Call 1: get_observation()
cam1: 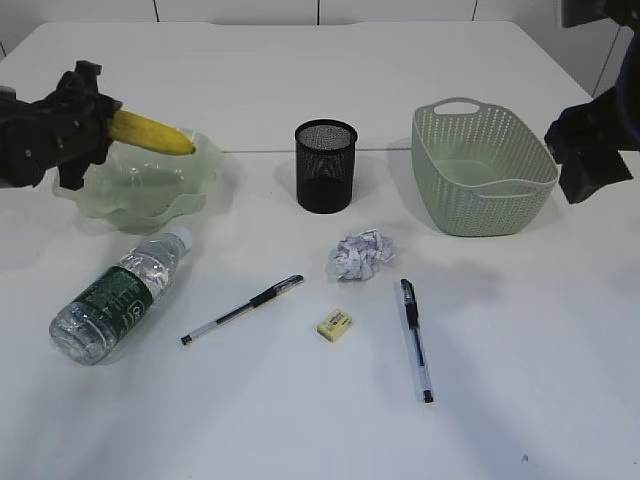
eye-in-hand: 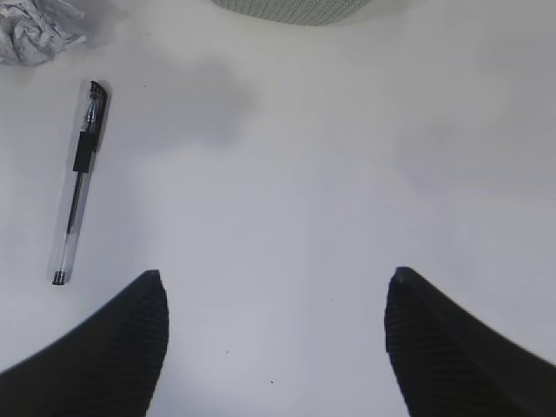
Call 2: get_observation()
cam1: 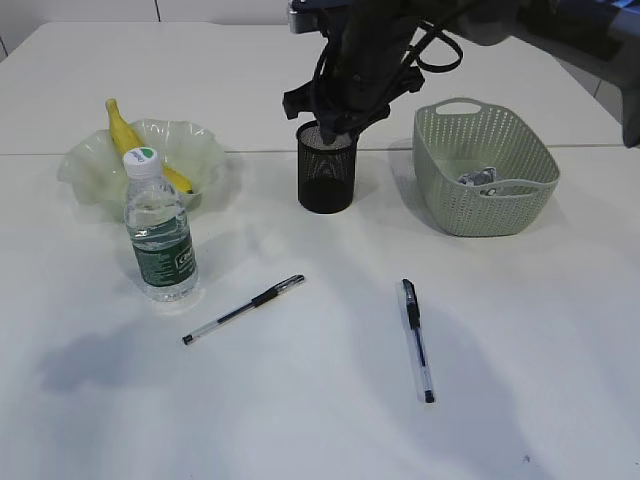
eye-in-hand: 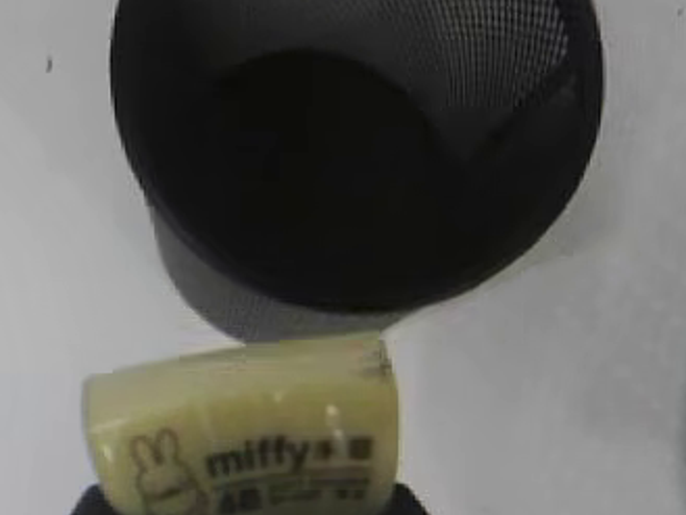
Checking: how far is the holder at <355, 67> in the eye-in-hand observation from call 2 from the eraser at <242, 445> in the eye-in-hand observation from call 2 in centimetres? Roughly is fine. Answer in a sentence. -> The 3D distance between the holder at <355, 67> in the eye-in-hand observation from call 2 and the eraser at <242, 445> in the eye-in-hand observation from call 2 comes to 19 cm.
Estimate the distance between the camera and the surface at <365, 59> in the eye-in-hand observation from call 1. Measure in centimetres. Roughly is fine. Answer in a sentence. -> The camera is separated from the surface at <365, 59> in the eye-in-hand observation from call 1 by 37 cm.
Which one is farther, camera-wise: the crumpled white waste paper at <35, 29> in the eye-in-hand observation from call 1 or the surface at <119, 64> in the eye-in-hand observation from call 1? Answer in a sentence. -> Of the crumpled white waste paper at <35, 29> in the eye-in-hand observation from call 1 and the surface at <119, 64> in the eye-in-hand observation from call 1, the one sitting further away is the surface at <119, 64> in the eye-in-hand observation from call 1.
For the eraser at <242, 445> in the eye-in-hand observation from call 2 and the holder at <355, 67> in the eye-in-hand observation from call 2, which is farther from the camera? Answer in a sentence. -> Of the eraser at <242, 445> in the eye-in-hand observation from call 2 and the holder at <355, 67> in the eye-in-hand observation from call 2, the one with the larger depth is the holder.
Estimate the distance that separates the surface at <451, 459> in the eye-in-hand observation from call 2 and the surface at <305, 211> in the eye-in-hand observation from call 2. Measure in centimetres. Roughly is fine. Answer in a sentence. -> As the crow flies, the surface at <451, 459> in the eye-in-hand observation from call 2 to the surface at <305, 211> in the eye-in-hand observation from call 2 is 7 cm.
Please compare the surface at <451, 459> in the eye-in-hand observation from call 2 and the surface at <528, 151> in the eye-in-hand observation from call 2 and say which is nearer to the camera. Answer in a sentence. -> Of the surface at <451, 459> in the eye-in-hand observation from call 2 and the surface at <528, 151> in the eye-in-hand observation from call 2, nearest the camera position is the surface at <528, 151> in the eye-in-hand observation from call 2.
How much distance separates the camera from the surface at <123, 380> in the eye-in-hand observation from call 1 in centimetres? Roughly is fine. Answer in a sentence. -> Looking through the camera, the surface at <123, 380> in the eye-in-hand observation from call 1 is about 9 cm away.
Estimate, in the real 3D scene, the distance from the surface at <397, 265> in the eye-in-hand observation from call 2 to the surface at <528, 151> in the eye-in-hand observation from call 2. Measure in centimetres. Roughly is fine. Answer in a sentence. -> The surface at <397, 265> in the eye-in-hand observation from call 2 and the surface at <528, 151> in the eye-in-hand observation from call 2 sit about 7 cm from each other.
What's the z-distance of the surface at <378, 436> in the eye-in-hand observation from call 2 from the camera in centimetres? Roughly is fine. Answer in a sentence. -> The surface at <378, 436> in the eye-in-hand observation from call 2 sits 10 cm from the camera.
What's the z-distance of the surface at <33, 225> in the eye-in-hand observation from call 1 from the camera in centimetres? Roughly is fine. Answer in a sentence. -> The surface at <33, 225> in the eye-in-hand observation from call 1 has a depth from the camera of 31 cm.
